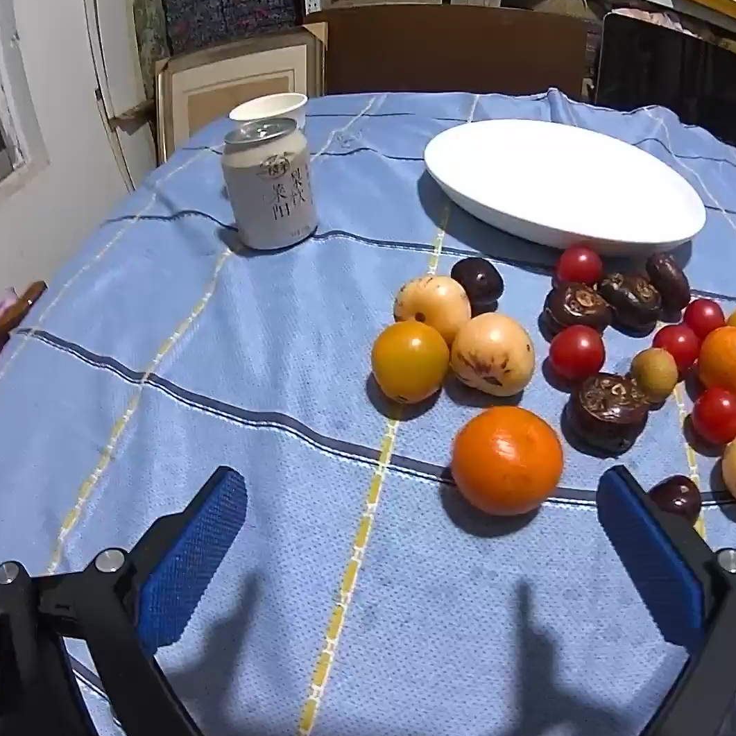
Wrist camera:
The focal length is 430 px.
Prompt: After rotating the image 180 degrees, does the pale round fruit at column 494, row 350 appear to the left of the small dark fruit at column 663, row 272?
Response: no

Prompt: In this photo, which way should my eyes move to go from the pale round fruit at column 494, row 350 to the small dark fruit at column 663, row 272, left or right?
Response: right

